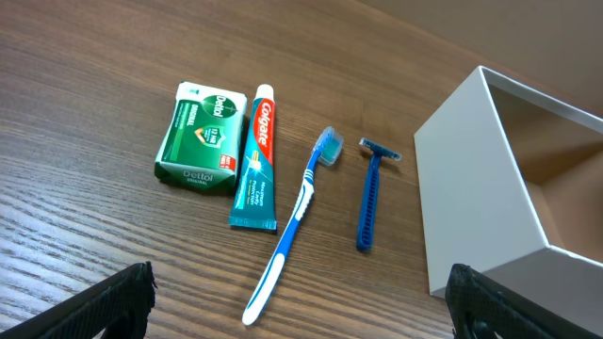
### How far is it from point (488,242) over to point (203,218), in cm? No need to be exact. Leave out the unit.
19

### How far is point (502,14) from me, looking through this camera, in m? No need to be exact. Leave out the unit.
0.53

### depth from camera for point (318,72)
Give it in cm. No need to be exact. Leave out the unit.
37

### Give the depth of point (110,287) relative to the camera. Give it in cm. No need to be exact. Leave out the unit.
8

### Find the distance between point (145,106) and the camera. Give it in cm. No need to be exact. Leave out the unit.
26

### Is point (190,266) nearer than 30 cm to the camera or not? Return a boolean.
True

